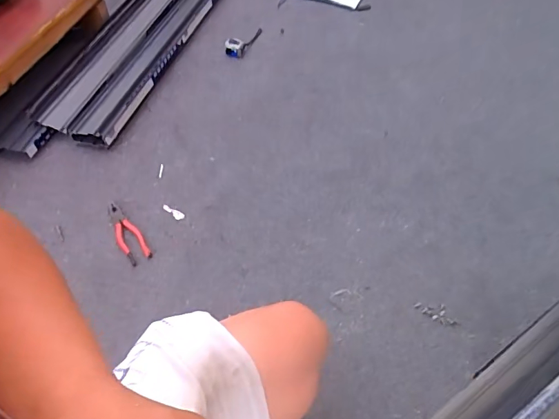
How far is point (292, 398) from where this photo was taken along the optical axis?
56.9 centimetres

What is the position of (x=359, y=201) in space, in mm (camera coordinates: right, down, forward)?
(200, -20, 1081)

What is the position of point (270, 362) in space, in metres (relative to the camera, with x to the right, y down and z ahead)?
(-0.013, 0.206, 0.579)

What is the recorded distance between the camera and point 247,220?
1053 mm

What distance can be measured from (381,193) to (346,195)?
0.294 feet

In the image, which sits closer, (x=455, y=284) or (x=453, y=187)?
(x=455, y=284)

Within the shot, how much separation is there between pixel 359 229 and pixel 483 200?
0.341m

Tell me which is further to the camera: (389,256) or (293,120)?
(293,120)

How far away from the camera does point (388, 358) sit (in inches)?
32.83

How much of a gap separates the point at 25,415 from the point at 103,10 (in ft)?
5.073

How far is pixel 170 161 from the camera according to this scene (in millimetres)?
1147

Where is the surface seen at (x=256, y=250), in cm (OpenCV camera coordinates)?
(-5.3, 9.5, 99.6)

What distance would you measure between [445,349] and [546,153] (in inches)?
27.03

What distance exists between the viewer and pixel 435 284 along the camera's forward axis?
0.951 metres

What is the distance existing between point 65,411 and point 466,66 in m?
1.542

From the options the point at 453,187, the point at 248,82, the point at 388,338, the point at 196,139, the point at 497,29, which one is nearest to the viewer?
the point at 388,338

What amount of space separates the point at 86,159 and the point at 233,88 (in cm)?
49.3

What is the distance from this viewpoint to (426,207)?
1.087 meters

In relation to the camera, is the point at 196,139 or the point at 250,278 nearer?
the point at 250,278

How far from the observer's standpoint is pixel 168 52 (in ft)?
4.635

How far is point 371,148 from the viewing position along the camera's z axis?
118.9 cm

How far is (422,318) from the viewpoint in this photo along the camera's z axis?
89.6 cm

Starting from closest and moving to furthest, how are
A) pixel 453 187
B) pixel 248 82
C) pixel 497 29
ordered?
pixel 453 187
pixel 248 82
pixel 497 29
